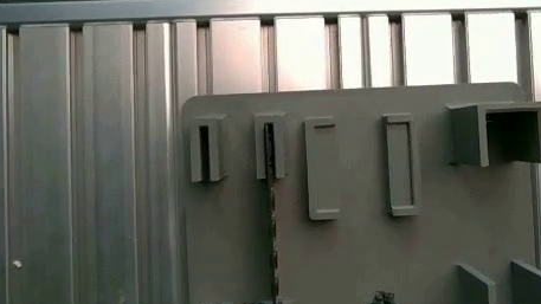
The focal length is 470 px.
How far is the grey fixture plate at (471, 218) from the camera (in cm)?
28.2
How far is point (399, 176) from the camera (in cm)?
27.2
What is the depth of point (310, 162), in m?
0.271
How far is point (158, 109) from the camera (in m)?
0.288
